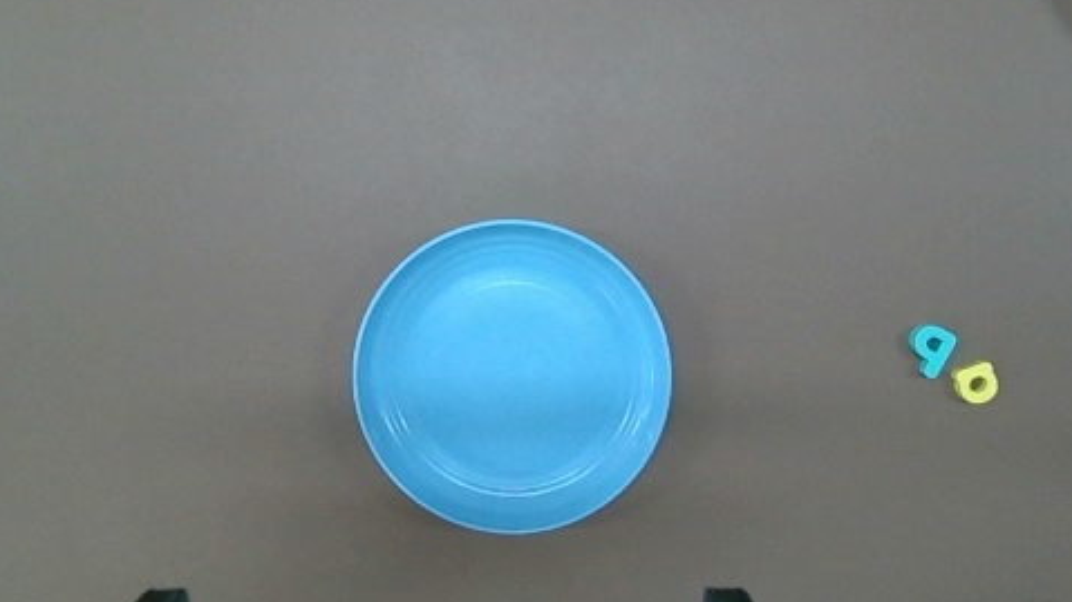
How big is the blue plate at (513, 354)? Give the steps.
Physical size ≈ 19.6 cm
Edges: (354, 377), (670, 377)
Apparent size = 670 - 354 = 316 px
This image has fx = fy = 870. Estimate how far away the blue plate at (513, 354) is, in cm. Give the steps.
Distance = focal length * physical size / apparent size = 870 * 19.6 / 316 = 54.0 cm
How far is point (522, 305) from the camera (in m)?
0.55
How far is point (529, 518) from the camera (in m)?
0.55
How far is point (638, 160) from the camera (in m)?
0.55
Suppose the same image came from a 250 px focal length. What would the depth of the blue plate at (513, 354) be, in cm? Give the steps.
Distance = focal length * physical size / apparent size = 250 * 19.6 / 316 = 15.5 cm
